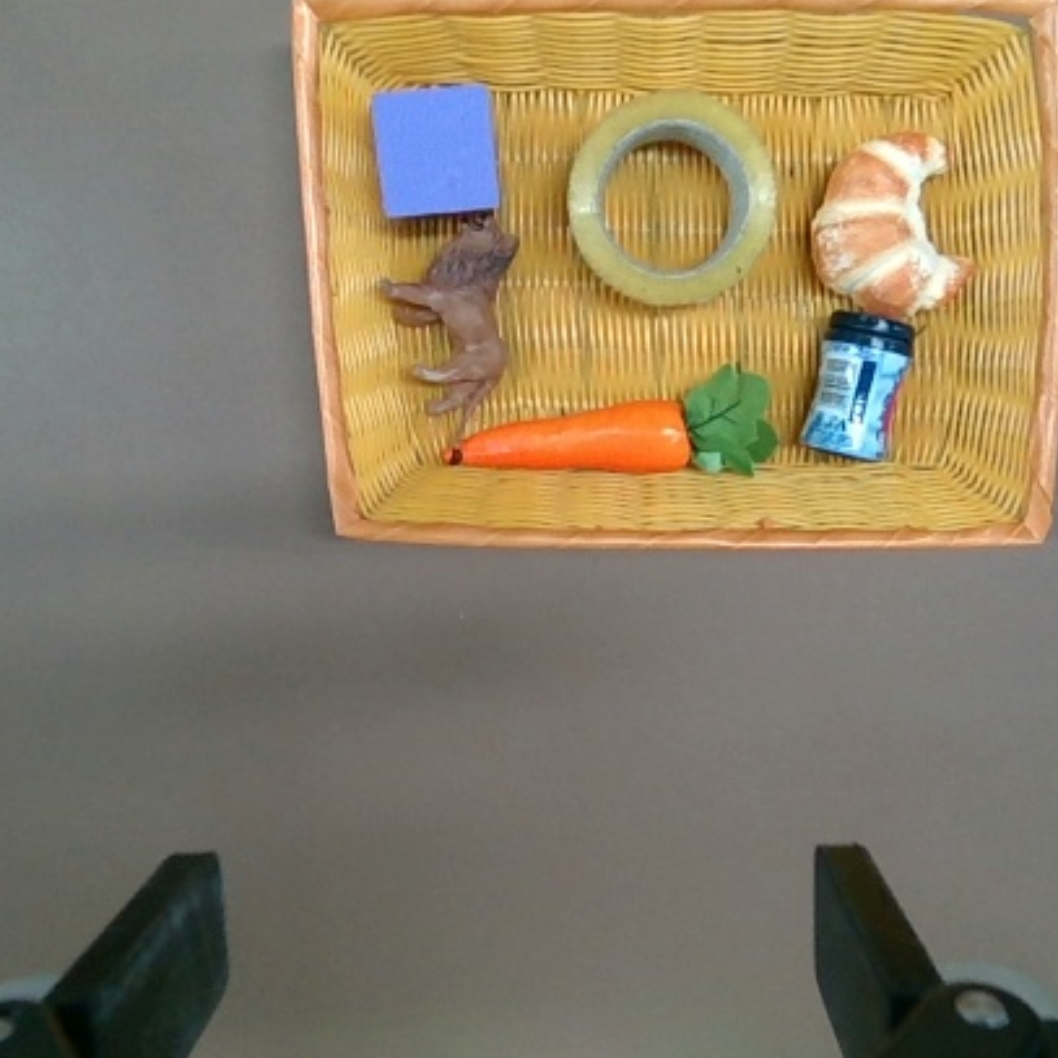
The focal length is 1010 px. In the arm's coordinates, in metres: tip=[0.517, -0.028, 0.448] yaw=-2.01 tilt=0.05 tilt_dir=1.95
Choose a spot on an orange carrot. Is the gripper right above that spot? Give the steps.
Orange carrot: pixel (625, 435)
Going straight down, the gripper lands at: (587, 491)
Error right in the image ≈ 0.022 m
Error up in the image ≈ 0.031 m
Image right, in the arm's axes = (cos(yaw), sin(yaw)) = (cos(-2.01), sin(-2.01)) = (-0.425, -0.905)
Image up, in the arm's axes = (-sin(yaw), cos(yaw)) = (0.905, -0.425)
Move = error right × image right + error up × image up = 0.022 × (-0.425, -0.905) + 0.031 × (0.905, -0.425) = (0.019, -0.033) m
Goal = tip + move = (0.517, -0.028) + (0.019, -0.033) = (0.536, -0.061) m
Length of the move = √(0.019² + (-0.033)²) = 0.038 m
Lined up (within 0.02 m)? 0.038 ≥ 0.02, so no
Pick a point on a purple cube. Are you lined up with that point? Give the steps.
Purple cube: pixel (435, 131)
Going straight down, the gripper lands at: (587, 491)
Error right in the image ≈ -0.072 m
Error up in the image ≈ 0.189 m
Image right, in the arm's axes = (cos(yaw), sin(yaw)) = (cos(-2.01), sin(-2.01)) = (-0.425, -0.905)
Image up, in the arm's axes = (-sin(yaw), cos(yaw)) = (0.905, -0.425)
Move = error right × image right + error up × image up = -0.072 × (-0.425, -0.905) + 0.189 × (0.905, -0.425) = (0.202, -0.015) m
Goal = tip + move = (0.517, -0.028) + (0.202, -0.015) = (0.719, -0.043) m
Length of the move = √(0.202² + (-0.015)²) = 0.203 m
Lined up (within 0.02 m)? 0.203 ≥ 0.02, so no
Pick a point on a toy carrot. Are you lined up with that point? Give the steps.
Toy carrot: pixel (713, 430)
Going straight down, the gripper lands at: (587, 491)
Error right in the image ≈ 0.072 m
Error up in the image ≈ 0.034 m
Image right, in the arm's axes = (cos(yaw), sin(yaw)) = (cos(-2.01), sin(-2.01)) = (-0.425, -0.905)
Image up, in the arm's axes = (-sin(yaw), cos(yaw)) = (0.905, -0.425)
Move = error right × image right + error up × image up = 0.072 × (-0.425, -0.905) + 0.034 × (0.905, -0.425) = (0.000, -0.080) m
Goal = tip + move = (0.517, -0.028) + (0.000, -0.080) = (0.517, -0.108) m
Length of the move = √(0.000² + (-0.080)²) = 0.080 m
Lined up (within 0.02 m)? 0.080 ≥ 0.02, so no
